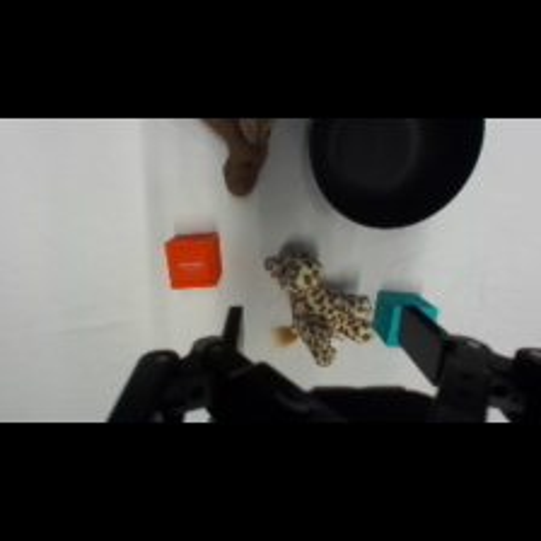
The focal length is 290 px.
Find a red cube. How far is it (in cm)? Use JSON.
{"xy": [194, 259], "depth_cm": 33.6}
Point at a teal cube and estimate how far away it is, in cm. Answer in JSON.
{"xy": [392, 315], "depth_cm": 35.9}
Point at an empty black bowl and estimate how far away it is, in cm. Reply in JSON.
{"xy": [394, 170], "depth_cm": 36.0}
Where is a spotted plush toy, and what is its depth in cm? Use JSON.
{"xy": [317, 305], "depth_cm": 35.6}
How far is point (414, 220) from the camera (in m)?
0.322
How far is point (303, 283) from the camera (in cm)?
33.9
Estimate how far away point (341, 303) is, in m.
0.353
